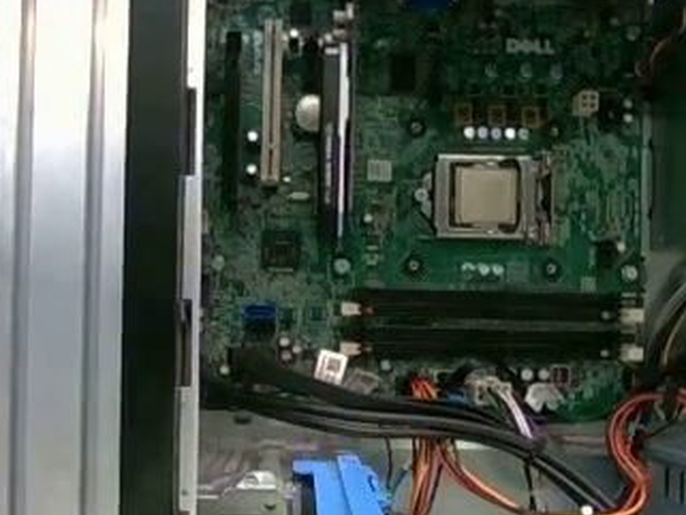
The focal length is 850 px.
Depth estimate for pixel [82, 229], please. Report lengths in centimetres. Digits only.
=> 47
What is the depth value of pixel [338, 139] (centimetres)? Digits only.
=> 39
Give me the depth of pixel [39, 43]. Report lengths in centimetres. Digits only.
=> 48
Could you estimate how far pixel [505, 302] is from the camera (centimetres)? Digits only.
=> 46
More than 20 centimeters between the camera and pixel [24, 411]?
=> yep
